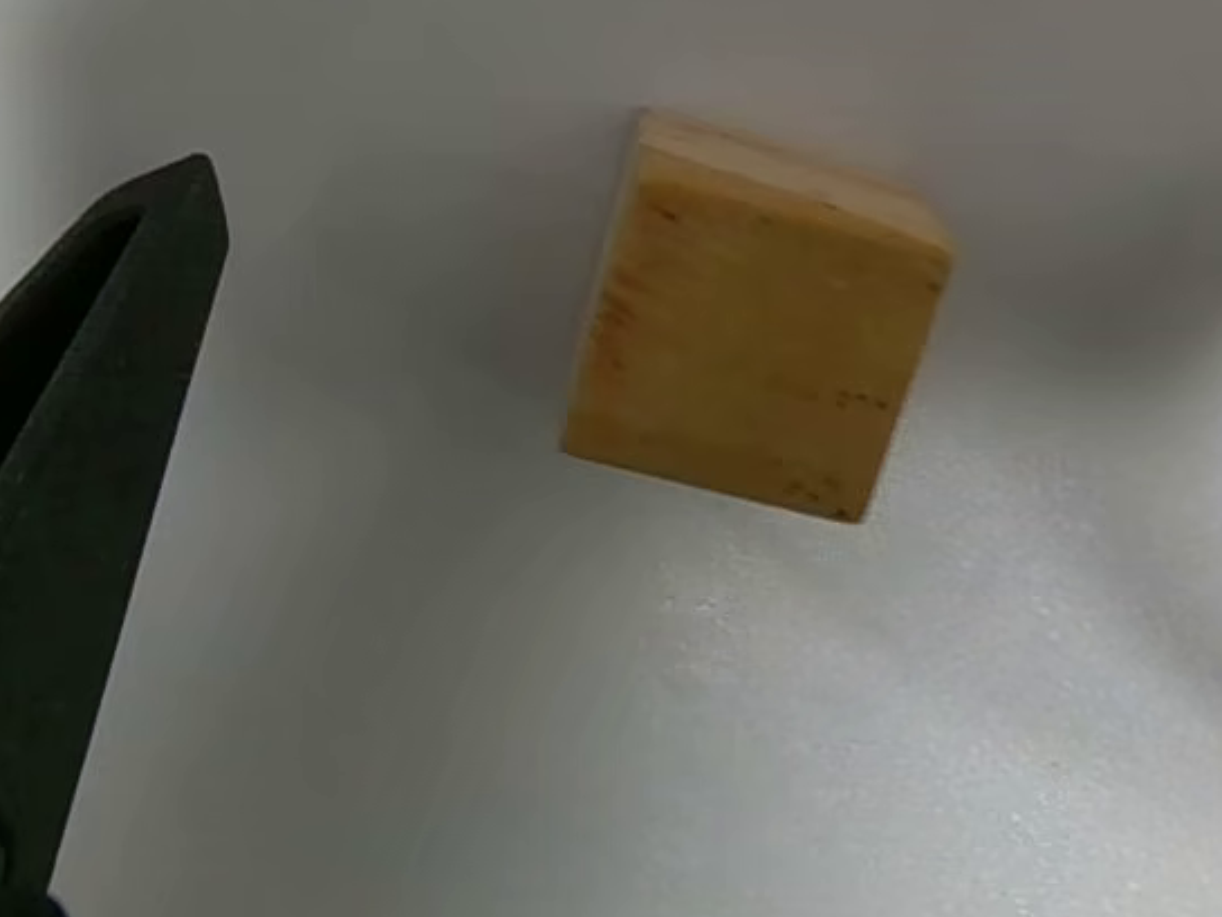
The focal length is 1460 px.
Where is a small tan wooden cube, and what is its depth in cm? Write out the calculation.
Position in the image: (758, 321)
Opposite edges: (598, 280), (919, 360)
Span in pixels = sqrt((919 - 598)^2 + (360 - 280)^2) = 331 px
Physical span: about 2.6 cm
Distance from the camera = focal length * physical span / span in pixels = 1460 * 2.6 / 331 = 11.5 cm
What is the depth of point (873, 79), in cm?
13.3
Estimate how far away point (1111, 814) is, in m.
0.153
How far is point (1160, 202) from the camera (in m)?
0.137
